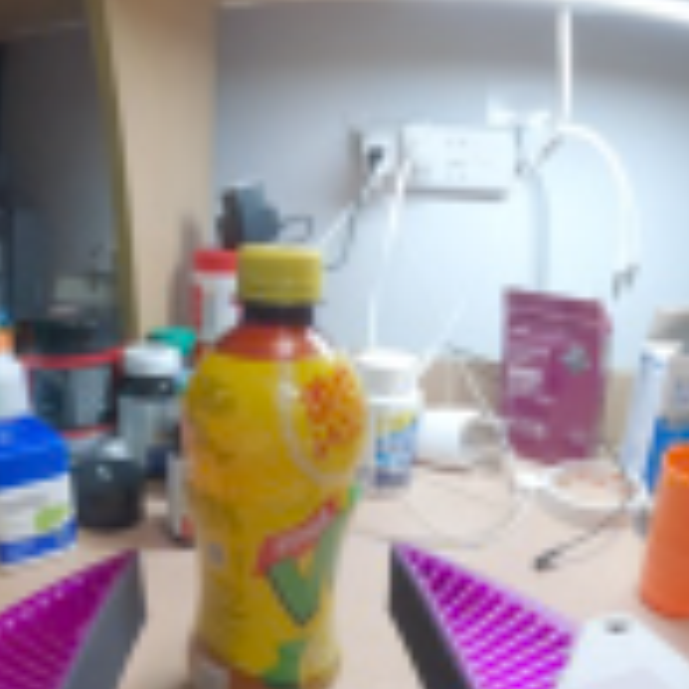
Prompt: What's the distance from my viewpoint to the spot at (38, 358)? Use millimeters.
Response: 441

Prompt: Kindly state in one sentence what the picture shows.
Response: The picture shows a gripper positioned around a bottle on a crowded table, with assorted containers and cables in the background.

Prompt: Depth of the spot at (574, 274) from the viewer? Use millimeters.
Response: 721

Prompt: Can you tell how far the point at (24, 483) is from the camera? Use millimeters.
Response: 319

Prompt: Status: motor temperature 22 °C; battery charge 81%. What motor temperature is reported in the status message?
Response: 22 °C

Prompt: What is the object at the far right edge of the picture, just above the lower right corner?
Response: An orange cylindrical container

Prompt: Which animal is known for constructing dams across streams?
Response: The beaver is known for constructing dams across streams.

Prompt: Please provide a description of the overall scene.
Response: A cluttered, light-coloured tabletop stands against a pale wall fitted with electrical sockets and cables. A yellow-wrapped drink bottle is in the foreground between two purple and black gripper fingers. Various containers, loose cables and a standing pouch are spread out behind it.

